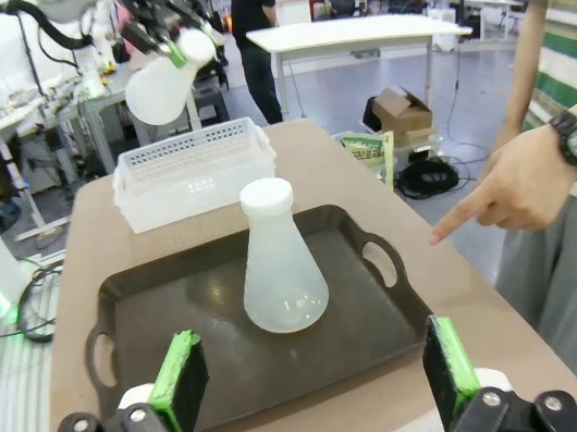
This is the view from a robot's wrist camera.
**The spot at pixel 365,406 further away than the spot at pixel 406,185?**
nope

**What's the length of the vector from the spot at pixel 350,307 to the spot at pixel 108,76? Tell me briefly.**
approx 106.3 inches

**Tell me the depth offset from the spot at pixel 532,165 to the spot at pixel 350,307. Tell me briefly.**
Just about 6.2 inches.

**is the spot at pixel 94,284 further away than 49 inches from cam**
nope

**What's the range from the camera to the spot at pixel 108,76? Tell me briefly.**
Maybe 98.8 inches.

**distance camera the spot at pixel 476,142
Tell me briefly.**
I'd say 106.6 inches.

